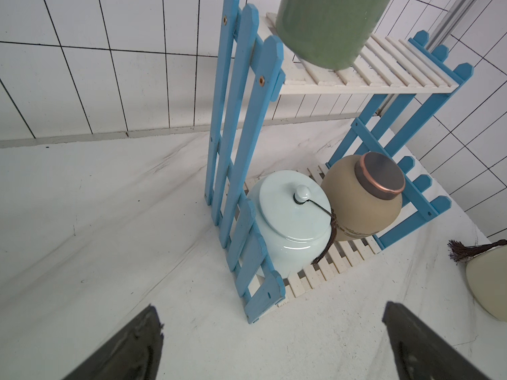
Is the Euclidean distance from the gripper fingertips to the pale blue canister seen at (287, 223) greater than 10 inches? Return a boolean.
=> False
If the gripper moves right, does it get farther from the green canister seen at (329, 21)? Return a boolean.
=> False
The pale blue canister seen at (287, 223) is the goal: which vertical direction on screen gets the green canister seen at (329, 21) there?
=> Down.
